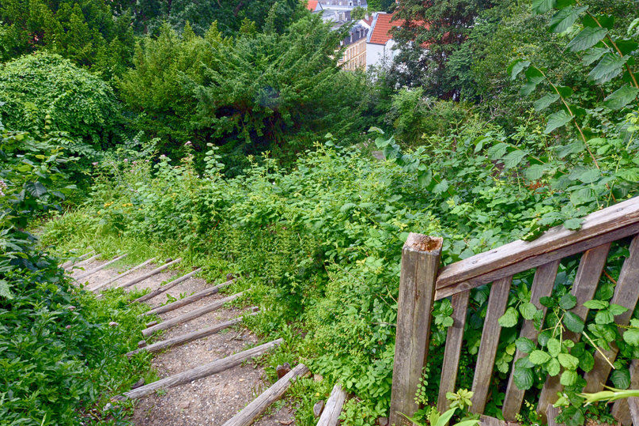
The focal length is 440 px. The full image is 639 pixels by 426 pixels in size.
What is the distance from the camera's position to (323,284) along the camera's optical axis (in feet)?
10.7

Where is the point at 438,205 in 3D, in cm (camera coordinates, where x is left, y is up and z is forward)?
(-75, 5, 271)

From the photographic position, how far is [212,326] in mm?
3345

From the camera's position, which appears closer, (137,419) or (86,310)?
(137,419)

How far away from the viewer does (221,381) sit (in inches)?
109

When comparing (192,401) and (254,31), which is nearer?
(192,401)

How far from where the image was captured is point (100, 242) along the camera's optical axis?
5.64 meters

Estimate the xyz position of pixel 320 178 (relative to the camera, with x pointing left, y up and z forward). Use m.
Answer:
(-0.02, 0.33, 4.17)

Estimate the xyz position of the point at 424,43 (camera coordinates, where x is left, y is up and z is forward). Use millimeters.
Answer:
(-5725, 9188, 23208)

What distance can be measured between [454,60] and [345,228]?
2011 cm

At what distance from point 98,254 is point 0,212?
10.9ft

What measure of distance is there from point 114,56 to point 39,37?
208cm

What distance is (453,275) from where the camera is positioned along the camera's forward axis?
5.07 ft

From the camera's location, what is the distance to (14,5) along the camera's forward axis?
13358mm

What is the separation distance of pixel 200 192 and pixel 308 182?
141 cm

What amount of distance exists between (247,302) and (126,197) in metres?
3.57

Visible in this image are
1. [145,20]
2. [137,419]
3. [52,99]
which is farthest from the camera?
[145,20]

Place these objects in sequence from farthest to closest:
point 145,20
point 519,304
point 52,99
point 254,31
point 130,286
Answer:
point 145,20
point 254,31
point 52,99
point 130,286
point 519,304

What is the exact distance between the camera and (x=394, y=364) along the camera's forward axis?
1.85m

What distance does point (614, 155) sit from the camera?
1904 millimetres

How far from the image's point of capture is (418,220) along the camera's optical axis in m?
2.36

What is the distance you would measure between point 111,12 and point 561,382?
2000cm
